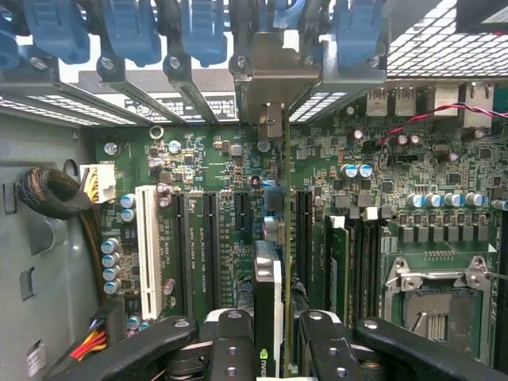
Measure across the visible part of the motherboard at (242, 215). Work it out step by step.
True size ≈ 27.3 cm
Endpoints: (103, 204), (500, 237)
Size in pixels = √((500 − 103)² + (237 − 204)²) = 398 px
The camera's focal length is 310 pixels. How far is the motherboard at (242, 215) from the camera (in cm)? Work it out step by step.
Distance = focal length × true size / size in pixels = 310 × 27.3 / 398 = 21.3 cm
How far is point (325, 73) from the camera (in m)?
0.097
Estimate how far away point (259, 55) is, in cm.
9.4
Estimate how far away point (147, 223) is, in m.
0.197
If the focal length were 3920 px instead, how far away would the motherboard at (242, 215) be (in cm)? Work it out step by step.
Distance = focal length × true size / size in pixels = 3920 × 27.3 / 398 = 268.9 cm
